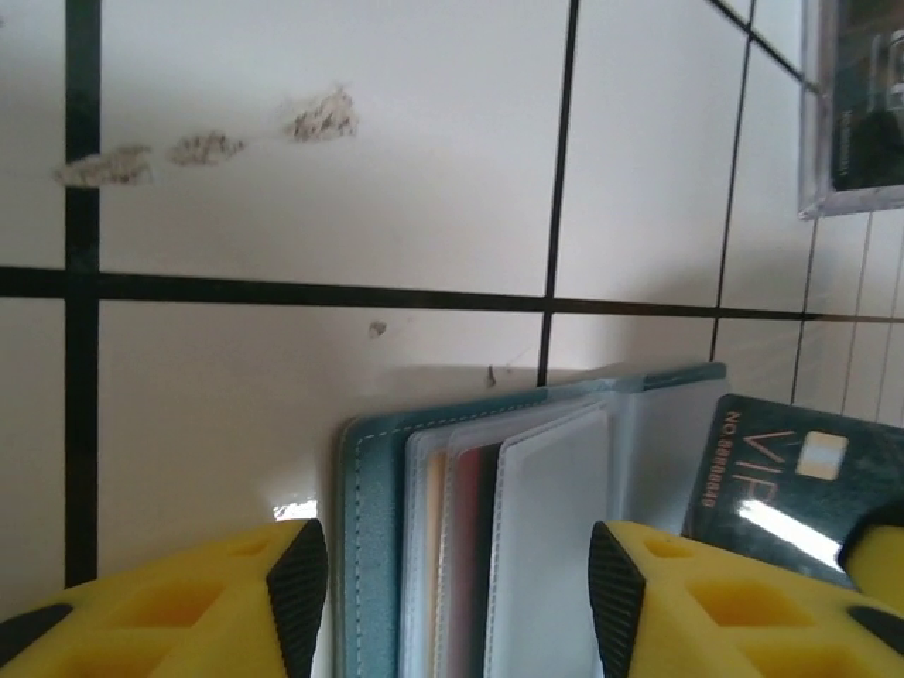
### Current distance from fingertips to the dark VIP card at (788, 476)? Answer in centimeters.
10.1

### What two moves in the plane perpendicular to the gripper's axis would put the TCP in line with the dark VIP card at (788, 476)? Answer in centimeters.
8.7 to the right, 2.3 down

